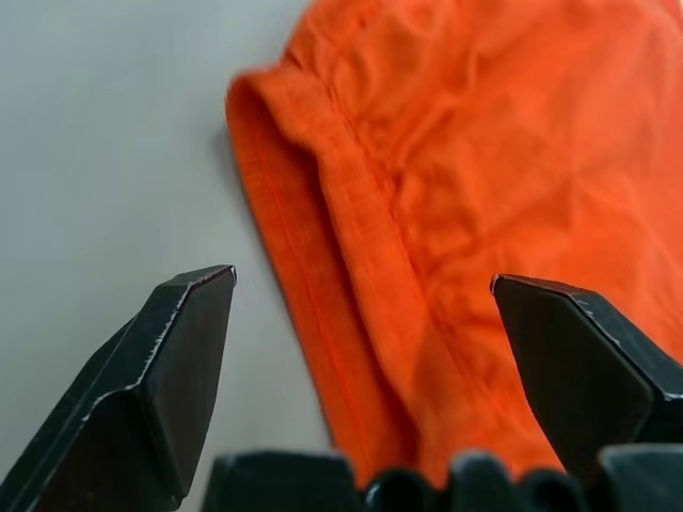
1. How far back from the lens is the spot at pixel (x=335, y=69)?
6.1 inches
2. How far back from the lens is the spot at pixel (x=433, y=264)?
5.9 inches
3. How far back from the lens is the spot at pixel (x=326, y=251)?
5.4 inches
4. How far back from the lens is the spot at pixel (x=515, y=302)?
3.6 inches
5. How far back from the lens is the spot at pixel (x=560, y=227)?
6.3 inches
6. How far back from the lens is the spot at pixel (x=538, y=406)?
3.2 inches
